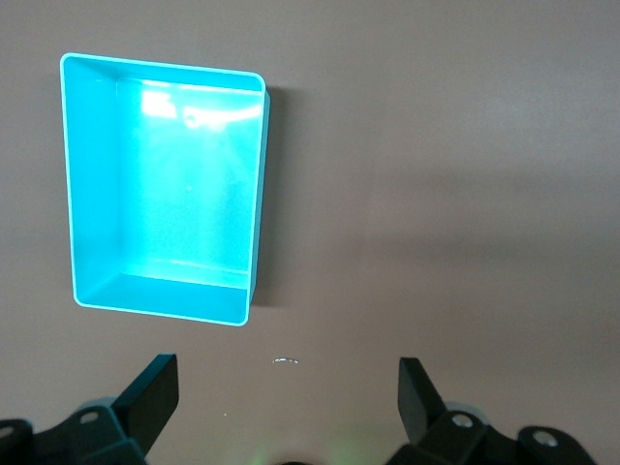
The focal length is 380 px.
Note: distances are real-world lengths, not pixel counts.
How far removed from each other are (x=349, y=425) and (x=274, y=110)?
543 mm

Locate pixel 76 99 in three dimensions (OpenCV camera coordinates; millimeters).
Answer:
(-290, -168, 454)

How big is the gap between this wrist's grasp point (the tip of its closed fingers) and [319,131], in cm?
42.7

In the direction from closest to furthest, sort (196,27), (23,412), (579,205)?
(196,27) → (579,205) → (23,412)

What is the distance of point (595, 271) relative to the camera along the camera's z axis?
1.877 feet

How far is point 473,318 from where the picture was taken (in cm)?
60.0

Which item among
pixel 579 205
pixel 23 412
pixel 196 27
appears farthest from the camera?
pixel 23 412

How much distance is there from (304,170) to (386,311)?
25.9 cm

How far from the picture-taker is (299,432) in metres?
0.67

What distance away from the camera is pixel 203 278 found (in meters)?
0.60

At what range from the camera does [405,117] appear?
52.5 centimetres

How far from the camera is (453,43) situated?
49.8 cm

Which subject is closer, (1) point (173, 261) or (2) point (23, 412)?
(1) point (173, 261)

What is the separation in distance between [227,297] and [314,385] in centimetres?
22.2

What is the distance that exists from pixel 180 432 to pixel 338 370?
317 millimetres

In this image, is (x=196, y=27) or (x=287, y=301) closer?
(x=196, y=27)

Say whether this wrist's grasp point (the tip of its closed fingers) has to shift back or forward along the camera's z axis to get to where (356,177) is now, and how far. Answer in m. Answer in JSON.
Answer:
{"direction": "forward", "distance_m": 0.385}

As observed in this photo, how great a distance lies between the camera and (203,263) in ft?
1.95

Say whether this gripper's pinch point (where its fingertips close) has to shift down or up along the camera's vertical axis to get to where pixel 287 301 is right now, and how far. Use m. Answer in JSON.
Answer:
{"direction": "down", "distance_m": 0.042}

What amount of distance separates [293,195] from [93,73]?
0.998 ft

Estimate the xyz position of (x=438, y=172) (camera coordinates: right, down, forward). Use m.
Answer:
(0.182, -0.092, 0.543)

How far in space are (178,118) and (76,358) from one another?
1.492 feet

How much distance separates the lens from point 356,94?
0.52 m

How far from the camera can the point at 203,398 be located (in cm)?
65.9

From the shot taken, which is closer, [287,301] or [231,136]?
[231,136]

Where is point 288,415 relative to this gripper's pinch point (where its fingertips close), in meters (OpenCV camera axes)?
(-0.034, 0.254, 0.498)

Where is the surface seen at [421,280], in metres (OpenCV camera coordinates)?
(0.170, 0.068, 0.586)
